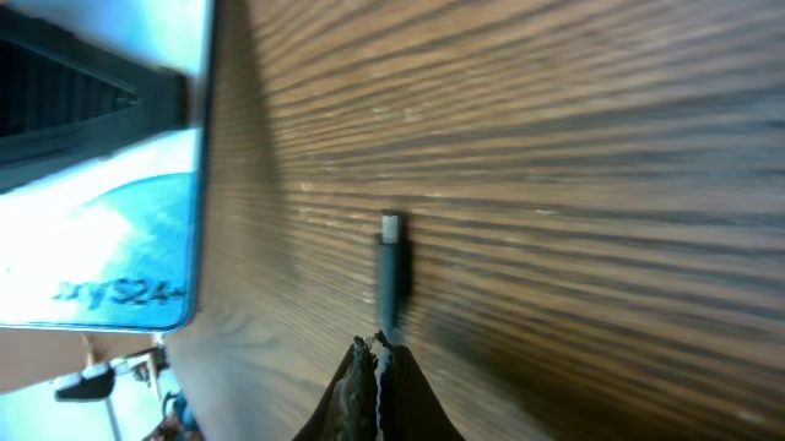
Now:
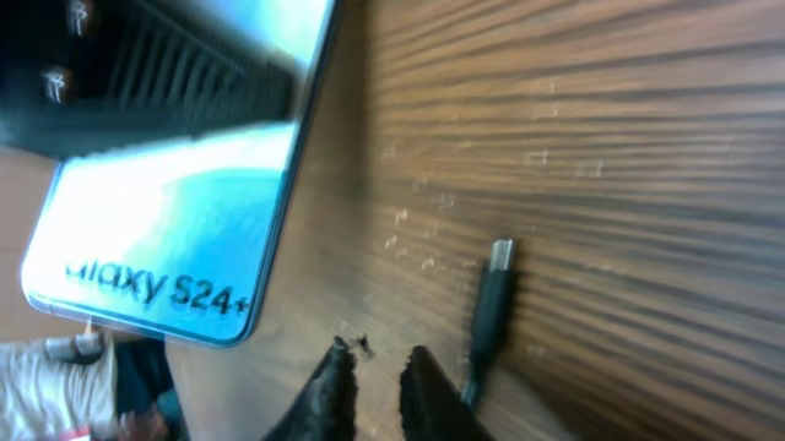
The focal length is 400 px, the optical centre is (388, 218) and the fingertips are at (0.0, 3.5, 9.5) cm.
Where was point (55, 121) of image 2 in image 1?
out of view
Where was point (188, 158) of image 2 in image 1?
[103, 172]
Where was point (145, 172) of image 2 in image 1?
[69, 191]
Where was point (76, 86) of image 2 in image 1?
out of view
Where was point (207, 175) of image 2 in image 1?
[127, 187]
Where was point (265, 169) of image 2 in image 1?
[178, 172]
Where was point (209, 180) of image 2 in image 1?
[128, 191]
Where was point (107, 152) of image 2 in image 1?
[28, 184]
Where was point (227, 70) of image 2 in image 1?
[120, 92]
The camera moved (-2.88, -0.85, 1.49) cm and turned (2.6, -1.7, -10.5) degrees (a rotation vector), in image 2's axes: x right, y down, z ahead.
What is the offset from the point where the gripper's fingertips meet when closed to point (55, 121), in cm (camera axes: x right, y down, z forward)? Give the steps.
In image 1: out of view, so can't triangulate
Depth ≈ 10.8 cm
Right of the camera = (x − centre x) × depth / focal length = (55 − 388) × 10.8 / 400 = -9.0 cm
Down from the camera = (y − centre y) × depth / focal length = (121 − 218) × 10.8 / 400 = -2.6 cm
From the fingertips = (right, down, depth) − fingertips = (-9.0, -2.6, 10.8) − (0.0, 3.5, 9.5) = (-9.0, -6.1, 1.3) cm
Would the fingertips close on that exact spot? no
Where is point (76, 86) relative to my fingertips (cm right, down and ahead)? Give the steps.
In image 1: out of view, so can't triangulate
Depth ≈ 11.2 cm
Right of the camera ≈ -8.9 cm
Down from the camera ≈ -3.8 cm
From the fingertips = (right, down, depth) − fingertips = (-8.9, -3.8, 11.2) − (0.0, 3.5, 9.5) = (-8.9, -7.3, 1.7) cm
Would the fingertips close on that exact spot? no
